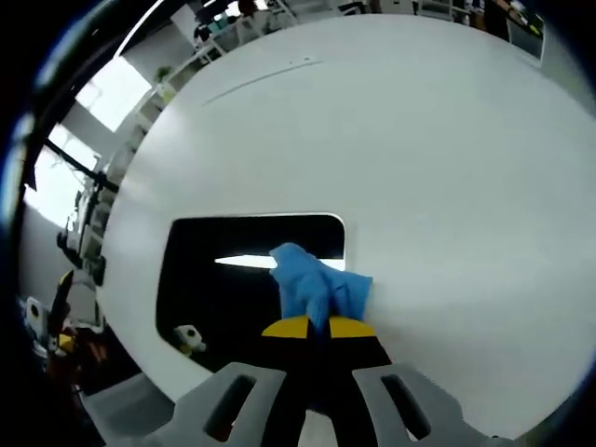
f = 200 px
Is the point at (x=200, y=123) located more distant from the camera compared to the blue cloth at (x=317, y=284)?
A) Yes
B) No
A)
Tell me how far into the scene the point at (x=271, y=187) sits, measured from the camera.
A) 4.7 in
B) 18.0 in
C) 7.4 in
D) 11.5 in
C)
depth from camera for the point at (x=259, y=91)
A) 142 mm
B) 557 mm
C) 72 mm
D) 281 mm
D)
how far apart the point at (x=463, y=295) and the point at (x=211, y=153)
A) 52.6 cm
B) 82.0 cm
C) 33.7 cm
C)
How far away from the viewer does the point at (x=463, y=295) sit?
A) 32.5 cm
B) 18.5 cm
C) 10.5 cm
C)
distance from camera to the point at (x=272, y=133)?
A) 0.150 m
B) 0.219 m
B)
